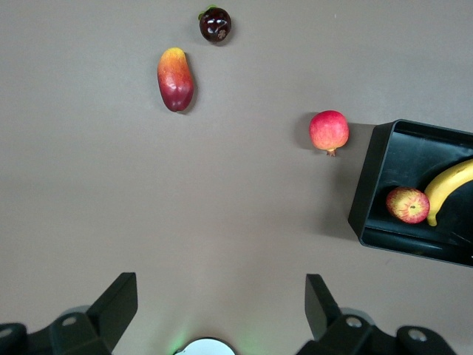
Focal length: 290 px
Query: Work out how far the banana is from the camera's viewpoint.
Result: 22.2 in
Query: Work out how far the black tray is from the camera's viewpoint.
Result: 23.8 in
Query: Work out how far the red fruit @ <329, 131> is from the camera's viewpoint.
Result: 21.2 in
Query: Work out how far the apple @ <408, 203> is from the camera's viewpoint.
Result: 22.0 in
Query: How wide does the hand have to open to take the red fruit @ <329, 131>?
Result: 3.1 in
